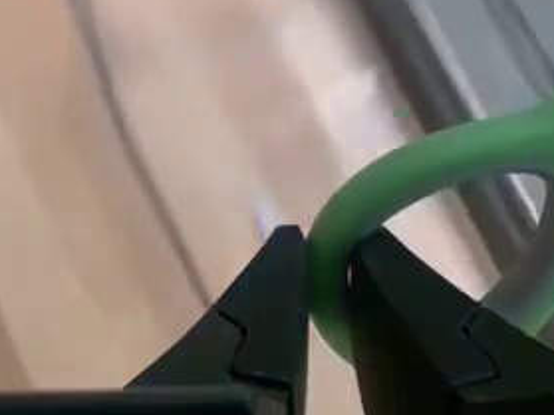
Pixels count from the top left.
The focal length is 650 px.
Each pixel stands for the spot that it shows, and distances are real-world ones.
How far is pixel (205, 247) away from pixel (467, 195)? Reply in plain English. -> Pixel (205, 247) and pixel (467, 195) are 13.7 centimeters apart.
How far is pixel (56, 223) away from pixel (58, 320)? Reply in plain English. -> Pixel (56, 223) and pixel (58, 320) are 3.8 centimeters apart.
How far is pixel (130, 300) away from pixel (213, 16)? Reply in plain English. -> Pixel (130, 300) and pixel (213, 16) are 13.7 centimeters apart.
